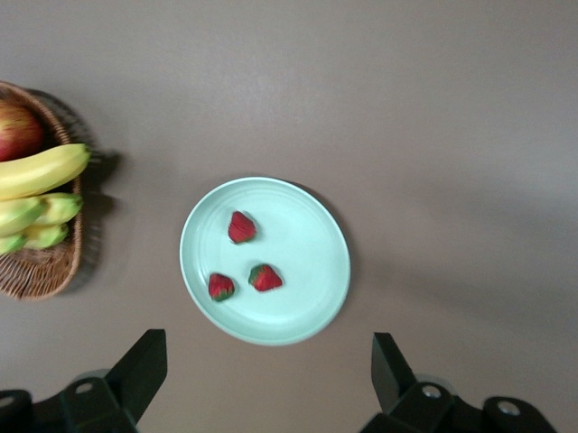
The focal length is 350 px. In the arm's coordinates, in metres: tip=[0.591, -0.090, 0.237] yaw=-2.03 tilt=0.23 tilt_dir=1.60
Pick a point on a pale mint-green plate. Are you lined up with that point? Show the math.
Pale mint-green plate: pixel (300, 241)
Spot straight below the gripper: (324, 236)
Error right in the image: about -0.028 m
Error up in the image: about -0.008 m
Image right, in the arm's axes = (cos(yaw), sin(yaw)) = (cos(-2.03), sin(-2.03)) = (-0.443, -0.896)
Image up, in the arm's axes = (-sin(yaw), cos(yaw)) = (0.896, -0.443)
Move = error right * image right + error up * image up = -0.028 * (-0.443, -0.896) + (-0.008) * (0.896, -0.443) = (0.005, 0.029) m
Target = tip + move = (0.591, -0.090) + (0.005, 0.029) = (0.596, -0.061) m
Length of the move = sqrt(0.005^2 + 0.029^2) = 0.029 m
Lined up (within 0.02 m)? 0.029 >= 0.02, so no
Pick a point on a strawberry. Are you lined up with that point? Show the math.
Strawberry: pixel (264, 279)
Spot straight below the gripper: (324, 236)
Error right in the image: about -0.067 m
Error up in the image: about -0.049 m
Image right, in the arm's axes = (cos(yaw), sin(yaw)) = (cos(-2.03), sin(-2.03)) = (-0.443, -0.896)
Image up, in the arm's axes = (-sin(yaw), cos(yaw)) = (0.896, -0.443)
Move = error right * image right + error up * image up = -0.067 * (-0.443, -0.896) + (-0.049) * (0.896, -0.443) = (-0.014, 0.082) m
Target = tip + move = (0.591, -0.090) + (-0.014, 0.082) = (0.577, -0.008) m
Length of the move = sqrt((-0.014)^2 + 0.082^2) = 0.083 m
Lined up (within 0.02 m)? 0.083 >= 0.02, so no
